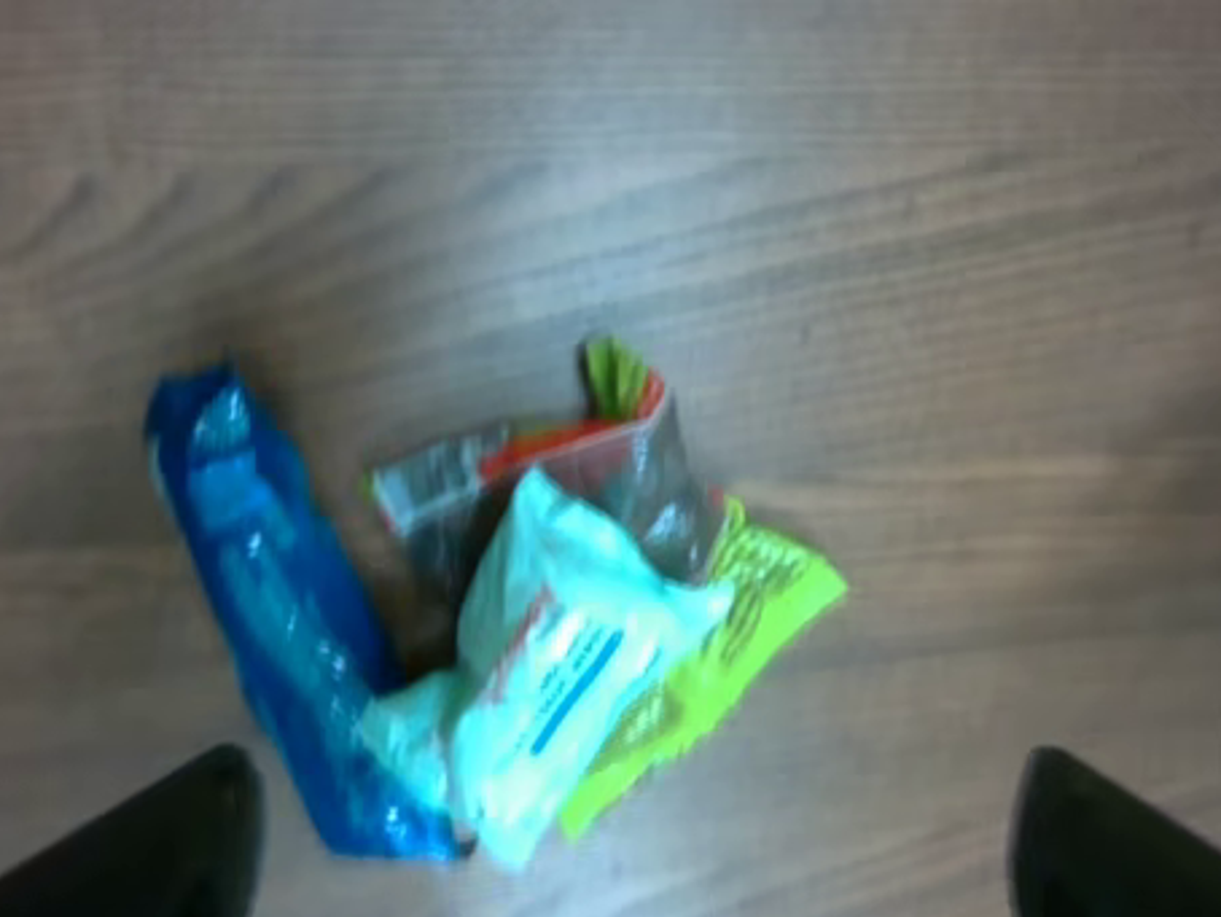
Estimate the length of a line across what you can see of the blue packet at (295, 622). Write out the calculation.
Physical span ≈ 17.4 cm
Opposite edges: (187, 378), (400, 857)
Apparent span = √((400 − 187)² + (857 − 378)²) = 524 px
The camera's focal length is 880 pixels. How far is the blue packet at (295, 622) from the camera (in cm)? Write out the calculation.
Depth = focal length × physical span ÷ apparent span = 880 × 17.4 ÷ 524 = 29.2 cm
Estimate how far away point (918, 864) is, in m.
0.388
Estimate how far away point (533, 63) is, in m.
0.300
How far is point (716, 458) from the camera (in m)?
0.336
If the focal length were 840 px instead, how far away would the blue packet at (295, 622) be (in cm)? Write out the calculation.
Depth = focal length × physical span ÷ apparent span = 840 × 17.4 ÷ 524 = 27.9 cm
